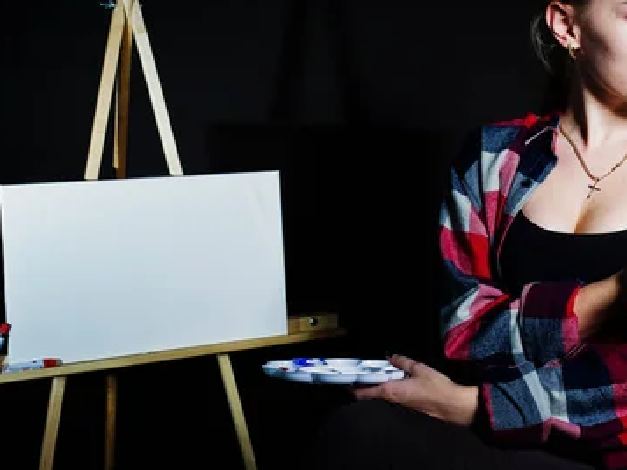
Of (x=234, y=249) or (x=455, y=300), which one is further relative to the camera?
(x=234, y=249)

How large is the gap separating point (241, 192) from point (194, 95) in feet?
1.32

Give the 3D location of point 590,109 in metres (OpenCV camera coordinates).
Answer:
(0.42, -0.19, 1.43)

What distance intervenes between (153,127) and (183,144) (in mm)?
74

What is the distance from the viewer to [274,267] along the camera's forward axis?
178 cm

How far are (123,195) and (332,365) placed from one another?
0.51 meters

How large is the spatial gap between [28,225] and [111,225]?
5.5 inches

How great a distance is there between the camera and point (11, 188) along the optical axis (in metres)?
1.57

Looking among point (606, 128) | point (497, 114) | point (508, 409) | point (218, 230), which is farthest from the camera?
point (497, 114)

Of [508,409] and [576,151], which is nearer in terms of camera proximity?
[508,409]

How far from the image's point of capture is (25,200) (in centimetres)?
158

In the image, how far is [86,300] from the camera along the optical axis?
5.40ft

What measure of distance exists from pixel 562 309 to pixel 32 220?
87 centimetres

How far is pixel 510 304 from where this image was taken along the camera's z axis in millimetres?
1350

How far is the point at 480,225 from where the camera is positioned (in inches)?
56.8

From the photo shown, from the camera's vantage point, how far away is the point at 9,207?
5.15 ft

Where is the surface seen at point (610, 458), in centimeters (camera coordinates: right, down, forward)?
(39, 29, 123)

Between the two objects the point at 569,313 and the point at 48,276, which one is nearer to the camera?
the point at 569,313

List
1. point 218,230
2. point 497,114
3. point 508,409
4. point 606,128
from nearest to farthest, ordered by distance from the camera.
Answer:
point 508,409
point 606,128
point 218,230
point 497,114

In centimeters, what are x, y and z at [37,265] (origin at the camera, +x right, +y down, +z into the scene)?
(-46, 5, 160)

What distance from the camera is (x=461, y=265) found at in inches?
57.4

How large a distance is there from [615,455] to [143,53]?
3.49ft

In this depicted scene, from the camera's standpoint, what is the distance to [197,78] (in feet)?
6.73
